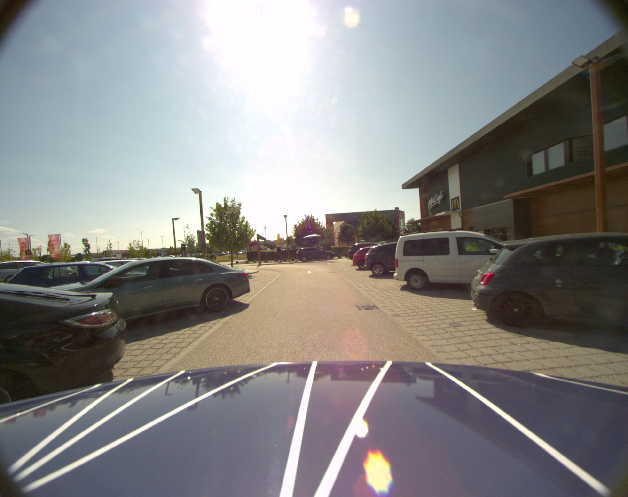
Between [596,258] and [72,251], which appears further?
[72,251]

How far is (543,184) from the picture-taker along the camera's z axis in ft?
45.3

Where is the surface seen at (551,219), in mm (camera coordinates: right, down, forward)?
(14376, -1902, 13397)

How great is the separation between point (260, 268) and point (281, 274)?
5602 mm

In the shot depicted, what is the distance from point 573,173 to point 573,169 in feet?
0.72

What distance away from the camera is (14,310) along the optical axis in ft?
7.52

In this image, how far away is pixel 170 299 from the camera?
4968mm

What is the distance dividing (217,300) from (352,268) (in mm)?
11995

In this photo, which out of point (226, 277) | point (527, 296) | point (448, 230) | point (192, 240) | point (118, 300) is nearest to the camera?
point (527, 296)

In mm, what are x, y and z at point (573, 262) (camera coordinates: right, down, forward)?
(3768, 166, 3220)

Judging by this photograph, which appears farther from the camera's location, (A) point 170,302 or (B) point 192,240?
(B) point 192,240

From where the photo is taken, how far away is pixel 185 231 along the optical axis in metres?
34.2

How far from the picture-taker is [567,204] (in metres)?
12.6

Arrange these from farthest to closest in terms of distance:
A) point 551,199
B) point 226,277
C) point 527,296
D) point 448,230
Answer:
1. point 448,230
2. point 551,199
3. point 226,277
4. point 527,296

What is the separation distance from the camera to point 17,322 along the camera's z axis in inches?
83.0

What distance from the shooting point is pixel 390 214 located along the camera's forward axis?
7106 centimetres

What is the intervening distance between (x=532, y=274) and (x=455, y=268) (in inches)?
105

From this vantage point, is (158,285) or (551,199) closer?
(158,285)

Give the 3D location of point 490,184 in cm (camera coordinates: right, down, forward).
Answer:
(1418, -537, 1783)

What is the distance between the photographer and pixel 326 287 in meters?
9.23

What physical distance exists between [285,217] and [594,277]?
2682 cm

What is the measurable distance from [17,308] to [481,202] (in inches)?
964

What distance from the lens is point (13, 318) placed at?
214cm
